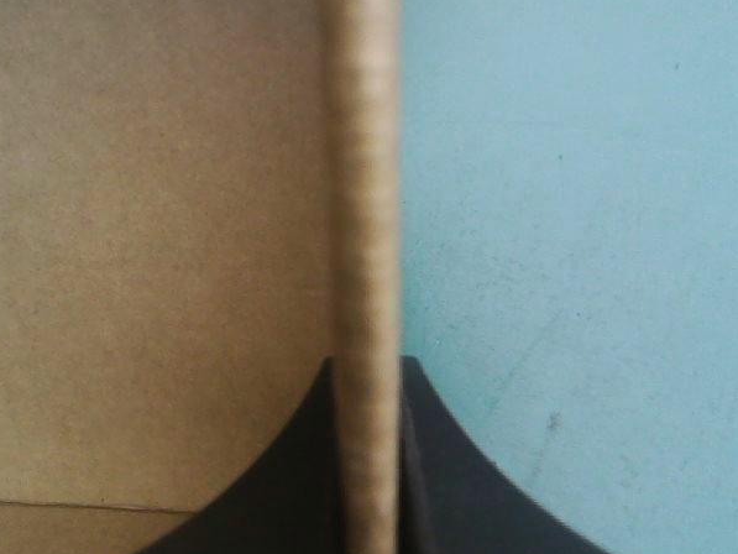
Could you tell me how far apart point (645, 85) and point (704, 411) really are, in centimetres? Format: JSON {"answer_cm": 18.1}
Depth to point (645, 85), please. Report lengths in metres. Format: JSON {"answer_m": 0.350}
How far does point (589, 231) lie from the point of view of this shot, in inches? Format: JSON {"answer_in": 13.4}
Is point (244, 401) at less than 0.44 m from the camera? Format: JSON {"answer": true}
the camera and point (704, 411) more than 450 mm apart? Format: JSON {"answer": false}
